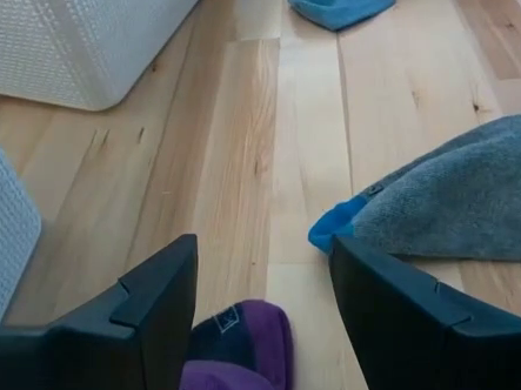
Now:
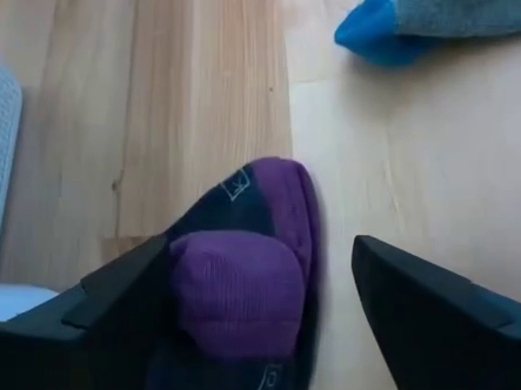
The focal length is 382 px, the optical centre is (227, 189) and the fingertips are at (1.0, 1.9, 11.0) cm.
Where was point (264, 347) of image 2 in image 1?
out of view
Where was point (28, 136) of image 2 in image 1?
[37, 263]
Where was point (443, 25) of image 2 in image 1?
[390, 246]
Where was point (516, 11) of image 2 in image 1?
[445, 242]
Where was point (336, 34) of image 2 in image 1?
[310, 234]
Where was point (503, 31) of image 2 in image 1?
[436, 255]
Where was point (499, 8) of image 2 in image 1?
[432, 239]
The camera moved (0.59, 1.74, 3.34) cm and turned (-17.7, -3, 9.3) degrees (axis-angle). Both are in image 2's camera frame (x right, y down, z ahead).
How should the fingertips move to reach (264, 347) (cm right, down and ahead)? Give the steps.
Same point in image 1: out of view, so can't triangulate
Estimated depth ≈ 10.6 cm
Right of the camera = (x − centre x) × depth / focal length = (264 − 227) × 10.6 / 382 = 1.0 cm
Down from the camera = (y − centre y) × depth / focal length = (347 − 189) × 10.6 / 382 = 4.4 cm
Offset = (right, down, depth) − fingertips = (1.0, 4.4, 10.6) − (1.0, 1.9, 11.0) = (0.0, 2.5, -0.4) cm
Between the fingers? no
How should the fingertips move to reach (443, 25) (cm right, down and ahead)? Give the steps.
Same point in image 1: (390, 246)
Lens distortion: small
With the camera's turn undone = (390, 246) rotated by (17.7, 3, -9.3) degrees = (414, 97)
Shift in y = 97 − 25 = 72 px
Pixels from centre = 97 − 189 = -92 px
Depth = (focal length × move down − pixels from centre × move ahead) / shift = (382 × 1.74 − (-92) × 3.34) / 72 = (664.68 − (-307.28)) / 72 = 971.96 / 72 = 13.5 cm
Right of the camera ≈ 7.8 cm
Down from the camera ≈ -5.9 cm
Offset = (right, down, depth) − fingertips = (7.8, -5.9, 13.5) − (1.0, 1.9, 11.0) = (6.8, -7.8, 2.5) cm
Between the fingers? no
